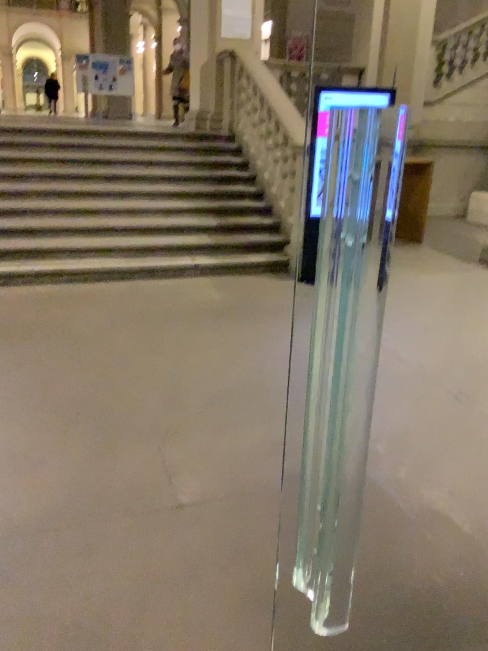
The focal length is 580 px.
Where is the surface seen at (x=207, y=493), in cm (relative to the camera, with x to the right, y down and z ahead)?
(-15, 73, 252)

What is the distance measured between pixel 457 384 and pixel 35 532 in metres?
2.67

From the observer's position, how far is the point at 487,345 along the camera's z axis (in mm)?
4389

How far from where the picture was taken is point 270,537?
227cm

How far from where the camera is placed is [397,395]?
3.61m

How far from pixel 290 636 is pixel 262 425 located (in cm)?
134

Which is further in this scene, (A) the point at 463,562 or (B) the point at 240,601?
(A) the point at 463,562

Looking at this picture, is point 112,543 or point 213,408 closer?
point 112,543

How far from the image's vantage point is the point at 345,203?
1.14 m

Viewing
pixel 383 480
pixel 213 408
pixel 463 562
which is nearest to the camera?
pixel 463 562

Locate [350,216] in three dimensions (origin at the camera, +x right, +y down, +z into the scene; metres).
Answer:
(0.21, -0.21, 1.14)

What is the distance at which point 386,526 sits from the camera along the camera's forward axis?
7.76 feet

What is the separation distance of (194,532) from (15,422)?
129 cm

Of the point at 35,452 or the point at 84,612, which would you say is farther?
the point at 35,452

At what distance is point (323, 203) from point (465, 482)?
1.99 metres

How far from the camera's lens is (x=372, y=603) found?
1978mm

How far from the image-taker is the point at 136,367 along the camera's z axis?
3.77 m

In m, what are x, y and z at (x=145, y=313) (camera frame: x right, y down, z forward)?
(-0.82, -0.10, 4.80)

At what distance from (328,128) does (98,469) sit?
203 centimetres

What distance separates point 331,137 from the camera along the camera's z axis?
44.5 inches

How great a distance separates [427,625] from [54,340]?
3.12 meters

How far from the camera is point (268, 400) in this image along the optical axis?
341 centimetres

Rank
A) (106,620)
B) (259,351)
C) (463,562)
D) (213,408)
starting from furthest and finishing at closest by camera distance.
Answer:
1. (259,351)
2. (213,408)
3. (463,562)
4. (106,620)
